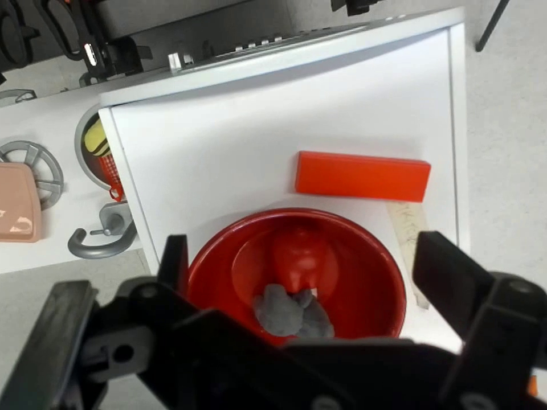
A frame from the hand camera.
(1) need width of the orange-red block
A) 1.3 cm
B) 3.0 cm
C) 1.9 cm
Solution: B
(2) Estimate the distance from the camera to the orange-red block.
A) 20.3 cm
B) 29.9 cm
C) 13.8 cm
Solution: B
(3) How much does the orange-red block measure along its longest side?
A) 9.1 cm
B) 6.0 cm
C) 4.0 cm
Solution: A
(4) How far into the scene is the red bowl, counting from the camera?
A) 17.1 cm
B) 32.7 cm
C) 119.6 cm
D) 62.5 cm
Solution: B
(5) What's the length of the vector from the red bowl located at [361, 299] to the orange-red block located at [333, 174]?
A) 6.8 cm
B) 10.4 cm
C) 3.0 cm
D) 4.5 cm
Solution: B
